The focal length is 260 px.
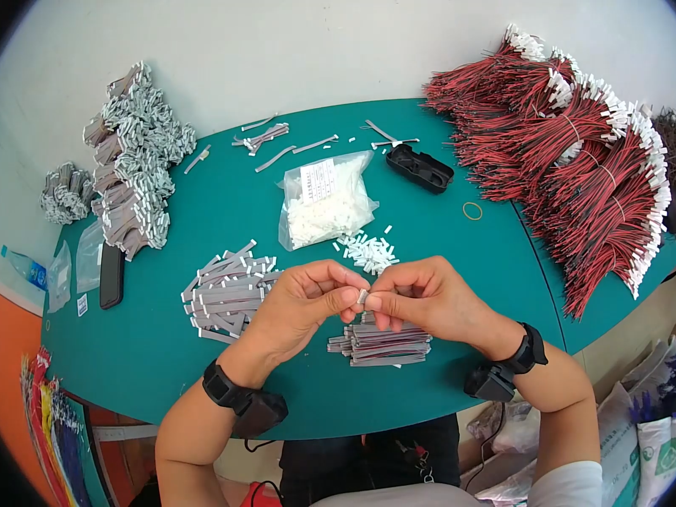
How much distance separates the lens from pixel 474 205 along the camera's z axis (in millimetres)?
362

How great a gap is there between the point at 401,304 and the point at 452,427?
1.296 feet

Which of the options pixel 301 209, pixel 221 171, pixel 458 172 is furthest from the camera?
pixel 221 171

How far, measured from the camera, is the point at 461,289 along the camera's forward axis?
20.4 cm

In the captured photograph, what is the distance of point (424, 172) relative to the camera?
375 mm

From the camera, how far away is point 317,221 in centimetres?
33.6

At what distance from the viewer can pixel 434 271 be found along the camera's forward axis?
0.211m

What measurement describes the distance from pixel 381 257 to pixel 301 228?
112 mm

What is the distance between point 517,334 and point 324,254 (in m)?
0.257

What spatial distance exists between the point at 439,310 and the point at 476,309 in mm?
36

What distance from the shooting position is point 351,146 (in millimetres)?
442

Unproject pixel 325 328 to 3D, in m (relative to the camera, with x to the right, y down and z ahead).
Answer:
(-0.016, 0.090, 0.305)

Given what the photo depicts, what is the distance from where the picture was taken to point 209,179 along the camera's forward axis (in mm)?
443

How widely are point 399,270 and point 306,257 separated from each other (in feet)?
0.532

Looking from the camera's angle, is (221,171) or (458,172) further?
(221,171)

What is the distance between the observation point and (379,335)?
0.277m

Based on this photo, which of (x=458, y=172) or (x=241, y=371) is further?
(x=458, y=172)

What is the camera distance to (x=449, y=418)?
40.5 centimetres

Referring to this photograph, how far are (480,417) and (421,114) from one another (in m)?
1.081

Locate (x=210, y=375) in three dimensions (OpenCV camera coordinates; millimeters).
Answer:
(-128, 123, 217)

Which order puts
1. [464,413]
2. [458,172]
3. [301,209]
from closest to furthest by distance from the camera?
1. [301,209]
2. [458,172]
3. [464,413]

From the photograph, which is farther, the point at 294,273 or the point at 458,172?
the point at 458,172

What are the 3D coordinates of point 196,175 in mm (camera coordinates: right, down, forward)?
(-290, -157, 456)
